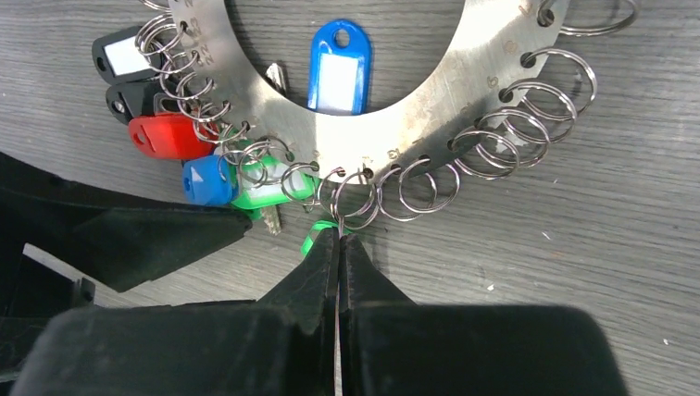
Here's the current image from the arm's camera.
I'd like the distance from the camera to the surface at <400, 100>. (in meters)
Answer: I'd say 0.140 m.
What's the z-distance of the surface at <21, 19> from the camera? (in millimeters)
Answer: It's roughly 201 mm from the lens.
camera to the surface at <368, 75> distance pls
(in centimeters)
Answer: Roughly 13.9 cm.
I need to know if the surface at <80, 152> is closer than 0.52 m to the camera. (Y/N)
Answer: Y
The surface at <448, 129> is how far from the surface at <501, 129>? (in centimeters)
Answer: Best guess: 1.7 cm.
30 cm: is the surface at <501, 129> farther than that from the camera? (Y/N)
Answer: N
